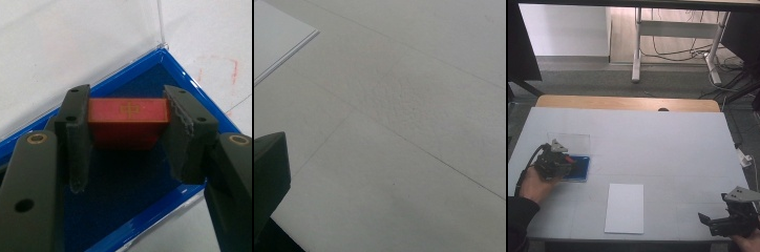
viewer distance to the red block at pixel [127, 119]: 8.7 cm.
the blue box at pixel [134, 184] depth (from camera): 12.1 cm.
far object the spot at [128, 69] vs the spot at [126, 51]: The spot at [126, 51].
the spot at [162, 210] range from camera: 11.6 cm.
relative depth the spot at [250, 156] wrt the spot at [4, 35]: -10.7 cm.
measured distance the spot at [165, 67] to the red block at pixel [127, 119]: 7.2 cm.
